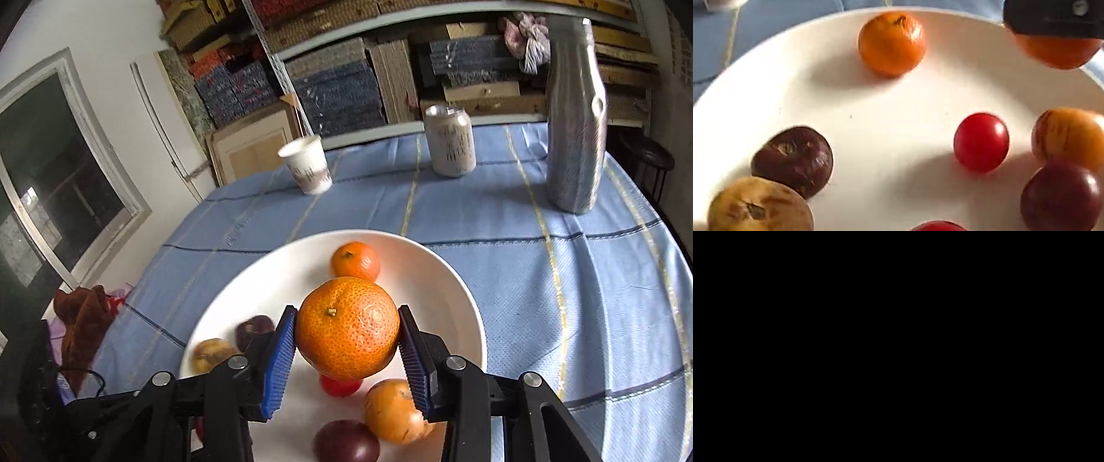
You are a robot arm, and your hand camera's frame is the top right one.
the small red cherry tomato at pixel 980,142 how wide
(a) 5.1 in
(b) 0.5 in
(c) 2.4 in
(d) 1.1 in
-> (d)
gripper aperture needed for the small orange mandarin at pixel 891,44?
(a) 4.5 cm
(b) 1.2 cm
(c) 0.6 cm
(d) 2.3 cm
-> (a)
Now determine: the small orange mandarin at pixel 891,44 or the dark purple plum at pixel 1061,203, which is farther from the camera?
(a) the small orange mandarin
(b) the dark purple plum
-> (a)
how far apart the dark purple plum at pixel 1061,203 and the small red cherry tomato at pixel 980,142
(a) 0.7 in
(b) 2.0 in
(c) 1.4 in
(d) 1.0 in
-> (b)
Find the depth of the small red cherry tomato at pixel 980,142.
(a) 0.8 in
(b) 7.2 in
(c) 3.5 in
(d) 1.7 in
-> (b)
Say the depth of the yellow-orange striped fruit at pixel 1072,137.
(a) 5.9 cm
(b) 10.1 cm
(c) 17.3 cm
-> (c)
